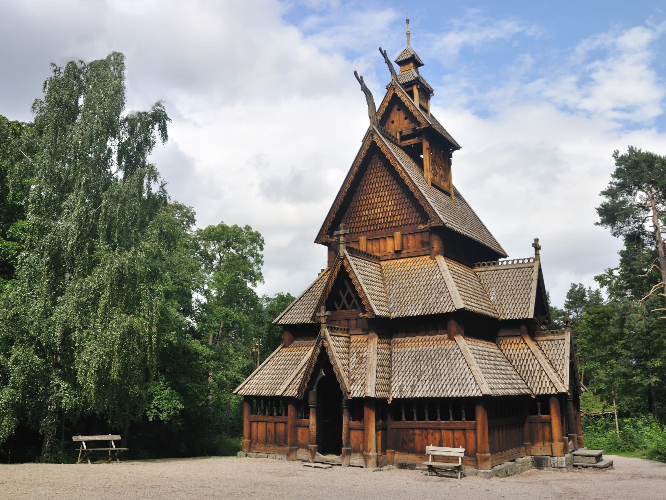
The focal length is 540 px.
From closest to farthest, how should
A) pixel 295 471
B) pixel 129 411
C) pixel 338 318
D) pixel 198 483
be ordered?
pixel 198 483 < pixel 295 471 < pixel 338 318 < pixel 129 411

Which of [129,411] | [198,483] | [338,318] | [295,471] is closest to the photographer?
[198,483]

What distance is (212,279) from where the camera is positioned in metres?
44.0

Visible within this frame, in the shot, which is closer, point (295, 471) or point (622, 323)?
point (295, 471)

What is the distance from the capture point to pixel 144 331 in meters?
21.9

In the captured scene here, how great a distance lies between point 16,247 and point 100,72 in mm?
9437

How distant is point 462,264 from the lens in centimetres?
2336

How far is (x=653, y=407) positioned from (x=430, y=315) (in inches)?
1061

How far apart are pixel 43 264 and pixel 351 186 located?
13.2 meters

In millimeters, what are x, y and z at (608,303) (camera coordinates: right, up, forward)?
(28624, -5571, 56334)

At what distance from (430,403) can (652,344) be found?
84.7 feet

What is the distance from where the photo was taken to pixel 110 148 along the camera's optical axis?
1014 inches

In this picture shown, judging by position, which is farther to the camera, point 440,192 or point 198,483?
point 440,192

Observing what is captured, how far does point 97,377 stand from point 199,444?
19537 mm

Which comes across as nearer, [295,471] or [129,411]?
[295,471]

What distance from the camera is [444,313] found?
19.2 metres

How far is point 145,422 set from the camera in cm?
3446

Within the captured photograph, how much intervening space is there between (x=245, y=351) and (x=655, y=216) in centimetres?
3204

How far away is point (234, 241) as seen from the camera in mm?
46775

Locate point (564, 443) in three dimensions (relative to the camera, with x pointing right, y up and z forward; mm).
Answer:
(8616, -7209, 20209)

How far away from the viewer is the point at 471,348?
1894cm

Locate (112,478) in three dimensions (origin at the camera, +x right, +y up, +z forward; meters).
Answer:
(-6.07, -6.28, 14.92)

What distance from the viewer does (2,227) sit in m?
28.3
